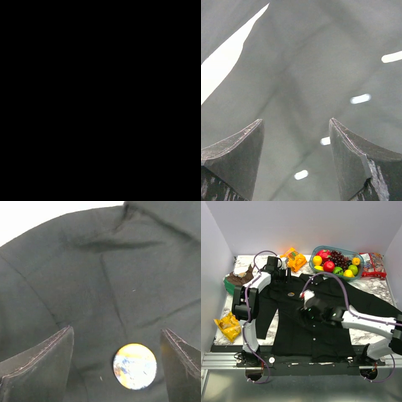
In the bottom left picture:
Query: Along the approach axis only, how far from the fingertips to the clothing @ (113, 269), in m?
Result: That'd be 0.080m.
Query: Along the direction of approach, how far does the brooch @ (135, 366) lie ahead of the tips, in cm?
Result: Approximately 1.5cm.
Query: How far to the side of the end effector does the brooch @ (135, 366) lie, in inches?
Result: Should be 0.7in right.
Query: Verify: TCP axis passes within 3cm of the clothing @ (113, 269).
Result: Yes
